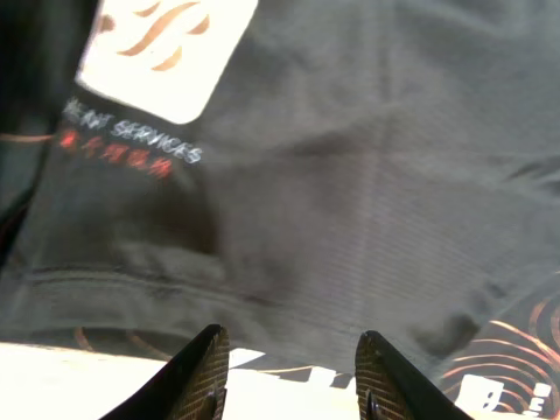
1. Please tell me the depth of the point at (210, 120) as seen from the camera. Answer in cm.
Close to 10.3 cm.
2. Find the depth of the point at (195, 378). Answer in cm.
Roughly 6.8 cm from the viewpoint.
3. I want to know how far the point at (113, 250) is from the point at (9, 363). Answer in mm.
approx 50 mm
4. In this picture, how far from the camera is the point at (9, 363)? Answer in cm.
That's 11.8 cm.
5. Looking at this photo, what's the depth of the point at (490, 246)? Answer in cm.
It's about 14.8 cm away.
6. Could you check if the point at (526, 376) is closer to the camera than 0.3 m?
yes
